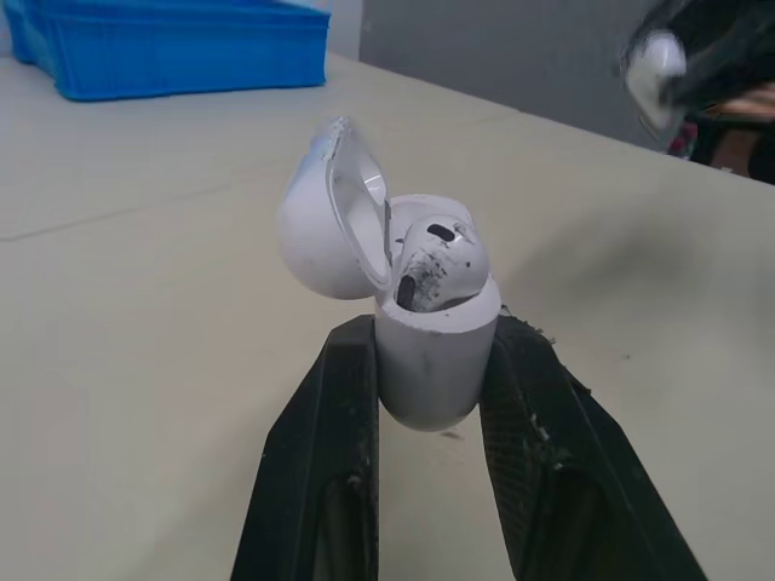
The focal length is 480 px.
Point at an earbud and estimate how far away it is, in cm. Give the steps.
Location: (442, 269)
Opposite edges: (442, 216), (442, 309)
Apparent size = 309 − 216 = 93 px
True size ≈ 1.5 cm
Distance from the camera = focal length × true size / apparent size = 480 × 1.5 / 93 = 7.7 cm
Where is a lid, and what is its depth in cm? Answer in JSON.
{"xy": [334, 208], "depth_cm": 6.7}
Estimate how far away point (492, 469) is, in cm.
7.6
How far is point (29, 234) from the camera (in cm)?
25.1
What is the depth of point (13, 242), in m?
0.242
